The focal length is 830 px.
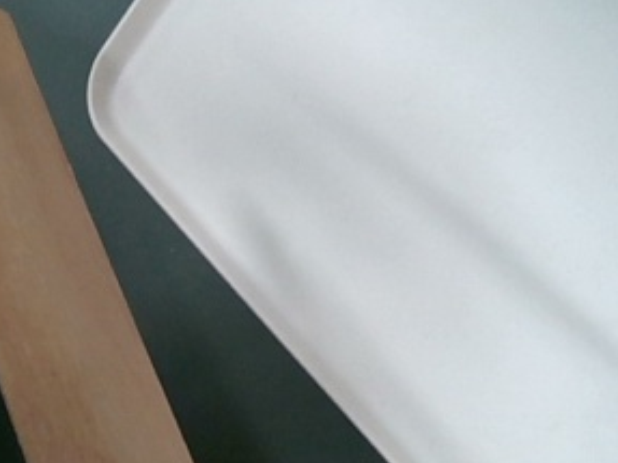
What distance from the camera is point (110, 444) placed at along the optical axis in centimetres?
21.2

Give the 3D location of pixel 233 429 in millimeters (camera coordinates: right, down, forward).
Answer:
(-38, 98, 412)

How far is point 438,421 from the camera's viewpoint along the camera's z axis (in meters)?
0.37

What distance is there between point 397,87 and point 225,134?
92mm

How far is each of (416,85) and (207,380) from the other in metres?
0.18

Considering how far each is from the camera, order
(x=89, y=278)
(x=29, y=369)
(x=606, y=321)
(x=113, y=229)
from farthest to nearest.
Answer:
(x=113, y=229)
(x=606, y=321)
(x=89, y=278)
(x=29, y=369)

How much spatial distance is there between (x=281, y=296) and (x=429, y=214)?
3.25 inches

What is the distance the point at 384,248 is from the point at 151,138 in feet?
0.46

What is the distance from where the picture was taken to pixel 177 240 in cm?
42.6

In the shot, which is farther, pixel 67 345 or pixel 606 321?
pixel 606 321

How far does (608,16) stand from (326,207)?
5.78 inches

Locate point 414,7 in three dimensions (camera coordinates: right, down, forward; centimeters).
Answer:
(4.7, -10.1, 37.5)

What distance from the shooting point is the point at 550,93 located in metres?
0.35

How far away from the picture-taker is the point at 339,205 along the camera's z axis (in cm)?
39.0

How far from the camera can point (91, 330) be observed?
0.747 ft

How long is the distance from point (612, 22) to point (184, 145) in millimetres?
210

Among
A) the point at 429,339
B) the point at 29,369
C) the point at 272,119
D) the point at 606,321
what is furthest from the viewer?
the point at 272,119

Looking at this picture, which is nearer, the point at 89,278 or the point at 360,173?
the point at 89,278

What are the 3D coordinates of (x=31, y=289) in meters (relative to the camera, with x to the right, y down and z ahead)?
(-0.073, 0.015, 0.215)

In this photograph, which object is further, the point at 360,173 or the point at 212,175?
the point at 212,175

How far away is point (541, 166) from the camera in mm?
352

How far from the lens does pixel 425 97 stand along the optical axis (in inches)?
14.69

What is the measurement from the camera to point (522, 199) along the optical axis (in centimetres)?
35.6
